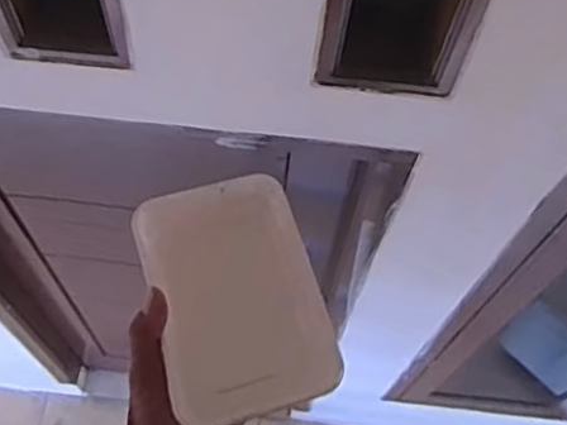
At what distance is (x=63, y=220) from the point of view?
1852 millimetres

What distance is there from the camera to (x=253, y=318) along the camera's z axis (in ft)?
1.827

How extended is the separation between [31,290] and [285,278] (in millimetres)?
1556

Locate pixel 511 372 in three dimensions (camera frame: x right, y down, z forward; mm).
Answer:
(782, 543, 2694)

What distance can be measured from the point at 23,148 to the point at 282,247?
992 millimetres

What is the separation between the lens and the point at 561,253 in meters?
1.274

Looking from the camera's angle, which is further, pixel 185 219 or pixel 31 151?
pixel 31 151

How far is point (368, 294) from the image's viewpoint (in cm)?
278.6

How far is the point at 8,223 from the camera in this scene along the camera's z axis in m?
1.784

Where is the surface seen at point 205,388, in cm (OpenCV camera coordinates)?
(-5.5, 12.2, 54.0)

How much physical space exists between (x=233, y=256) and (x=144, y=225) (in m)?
0.070

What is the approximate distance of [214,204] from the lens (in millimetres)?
571

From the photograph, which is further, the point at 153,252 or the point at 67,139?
the point at 67,139

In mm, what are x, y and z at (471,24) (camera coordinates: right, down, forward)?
(195, -196, 775)

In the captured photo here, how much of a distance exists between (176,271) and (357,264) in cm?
89.9

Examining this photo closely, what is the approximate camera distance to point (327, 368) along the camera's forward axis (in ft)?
1.731

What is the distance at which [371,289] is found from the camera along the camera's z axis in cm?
274.6

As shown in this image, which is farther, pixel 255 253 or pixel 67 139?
pixel 67 139

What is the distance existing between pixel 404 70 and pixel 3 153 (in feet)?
2.813

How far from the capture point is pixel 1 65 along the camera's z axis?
1132 millimetres

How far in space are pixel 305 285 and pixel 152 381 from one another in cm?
12.4
